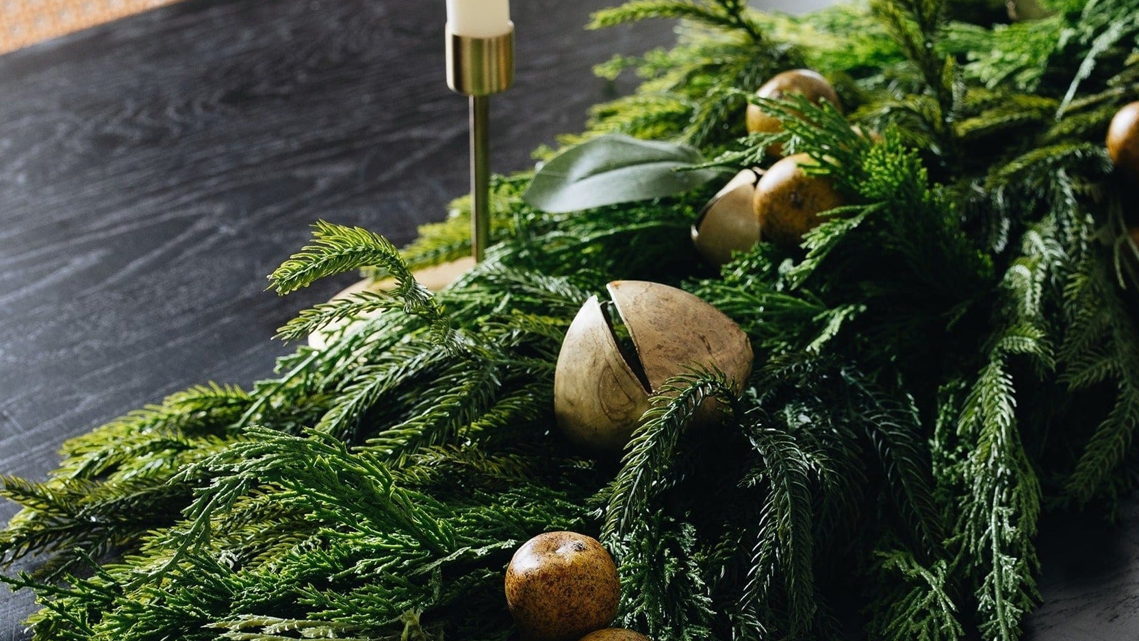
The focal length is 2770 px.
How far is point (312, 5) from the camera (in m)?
1.341
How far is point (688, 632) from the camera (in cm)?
87.2
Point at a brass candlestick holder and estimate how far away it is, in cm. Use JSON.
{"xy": [478, 89], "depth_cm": 97.0}
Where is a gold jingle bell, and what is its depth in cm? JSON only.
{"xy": [647, 362], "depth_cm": 92.0}
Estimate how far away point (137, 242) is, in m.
1.138
